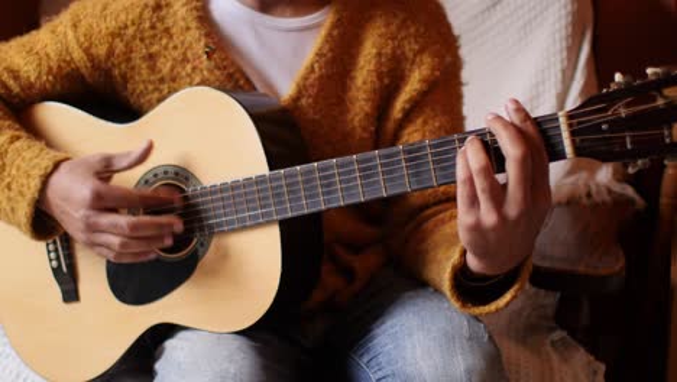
<question>Range to point 132,278?</question>
<answer>1.67 metres</answer>
<question>At what distance from the camera does the guitar bridge appear?</question>
<answer>1.73 metres</answer>
<question>Along the viewing direction, how far away is the guitar neck?</question>
<answer>1.54 metres</answer>
